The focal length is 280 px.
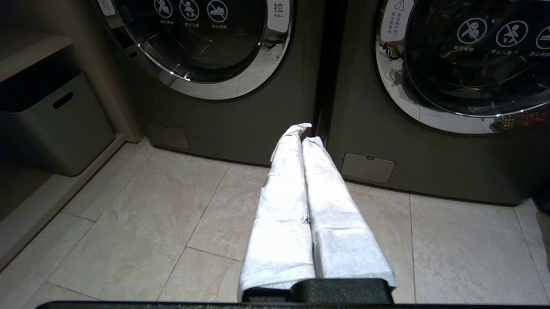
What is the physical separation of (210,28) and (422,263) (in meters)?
0.876

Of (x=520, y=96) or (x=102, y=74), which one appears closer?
(x=520, y=96)

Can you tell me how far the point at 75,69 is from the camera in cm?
92.6

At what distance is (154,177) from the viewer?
1039mm

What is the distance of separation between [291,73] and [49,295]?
904mm

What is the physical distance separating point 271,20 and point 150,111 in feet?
1.865

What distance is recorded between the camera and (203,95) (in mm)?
866

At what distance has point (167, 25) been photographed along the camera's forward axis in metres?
0.752

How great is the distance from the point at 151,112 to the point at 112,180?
29.8cm

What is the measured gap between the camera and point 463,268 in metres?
0.784

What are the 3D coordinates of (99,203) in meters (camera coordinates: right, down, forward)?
(-0.612, 0.157, 0.959)

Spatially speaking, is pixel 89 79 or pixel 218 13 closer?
pixel 218 13

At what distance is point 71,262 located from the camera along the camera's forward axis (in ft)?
2.687

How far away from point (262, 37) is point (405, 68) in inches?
14.09

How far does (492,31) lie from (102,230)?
1.164 metres

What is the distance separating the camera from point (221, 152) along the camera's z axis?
1.048 metres

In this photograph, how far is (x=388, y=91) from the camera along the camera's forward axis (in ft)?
2.358

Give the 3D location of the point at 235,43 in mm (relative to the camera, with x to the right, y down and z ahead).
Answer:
(-110, -305, 747)

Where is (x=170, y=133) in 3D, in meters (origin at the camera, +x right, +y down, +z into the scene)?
(-0.396, -0.091, 1.047)

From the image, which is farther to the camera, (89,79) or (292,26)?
(89,79)

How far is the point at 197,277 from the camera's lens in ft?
2.573
